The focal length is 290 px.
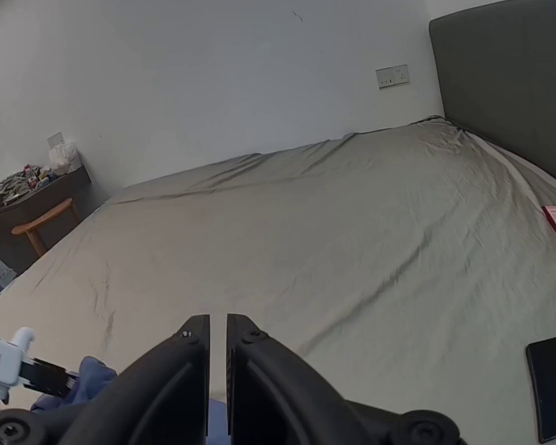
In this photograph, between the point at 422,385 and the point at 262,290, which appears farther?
the point at 262,290

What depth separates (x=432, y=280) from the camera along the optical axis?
49.8 centimetres

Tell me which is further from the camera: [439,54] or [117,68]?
[117,68]

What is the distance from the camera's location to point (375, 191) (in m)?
0.847

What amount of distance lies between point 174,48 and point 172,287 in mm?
1262

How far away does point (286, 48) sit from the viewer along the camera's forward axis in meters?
1.237

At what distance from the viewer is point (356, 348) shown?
1.386ft

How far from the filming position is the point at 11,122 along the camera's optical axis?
147.9 centimetres

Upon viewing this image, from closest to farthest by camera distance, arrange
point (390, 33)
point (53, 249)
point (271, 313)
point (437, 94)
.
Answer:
point (271, 313) < point (53, 249) < point (390, 33) < point (437, 94)

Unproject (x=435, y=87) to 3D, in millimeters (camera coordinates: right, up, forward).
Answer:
(861, 667, 1267)

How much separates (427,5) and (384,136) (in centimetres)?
75.0

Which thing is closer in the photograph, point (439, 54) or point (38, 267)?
point (38, 267)

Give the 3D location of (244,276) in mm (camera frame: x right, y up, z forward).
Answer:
(-74, -124, 641)

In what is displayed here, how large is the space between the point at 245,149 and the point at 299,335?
1.217 m

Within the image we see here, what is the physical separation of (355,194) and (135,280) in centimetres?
69.4

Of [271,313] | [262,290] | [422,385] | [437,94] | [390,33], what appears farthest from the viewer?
[437,94]

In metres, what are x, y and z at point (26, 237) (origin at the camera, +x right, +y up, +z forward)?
(-1.500, -0.131, 1.259)

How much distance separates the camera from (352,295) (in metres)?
0.524

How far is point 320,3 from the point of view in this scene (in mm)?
1112

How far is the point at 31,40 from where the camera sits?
45.81 inches

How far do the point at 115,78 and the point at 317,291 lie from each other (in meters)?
1.606

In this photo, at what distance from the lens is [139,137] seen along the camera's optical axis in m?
1.517

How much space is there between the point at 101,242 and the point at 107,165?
0.893 metres
